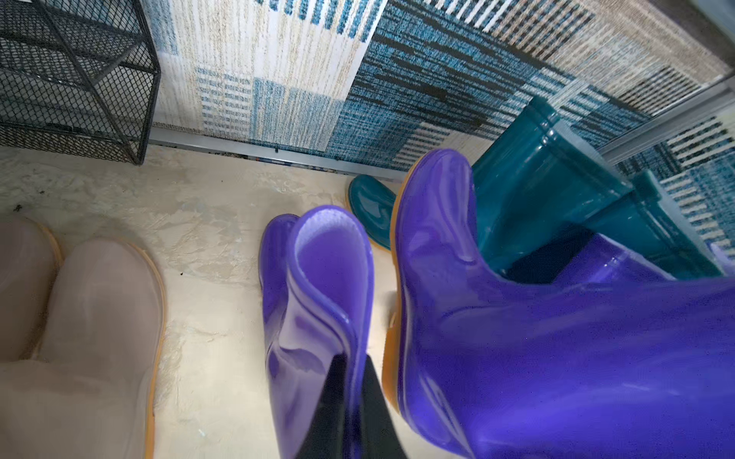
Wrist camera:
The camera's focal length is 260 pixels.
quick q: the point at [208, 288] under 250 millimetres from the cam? nope
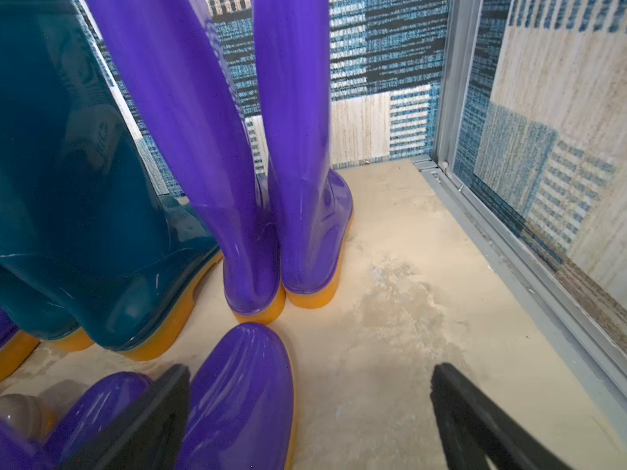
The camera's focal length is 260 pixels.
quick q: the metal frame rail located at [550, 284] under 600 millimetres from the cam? yep
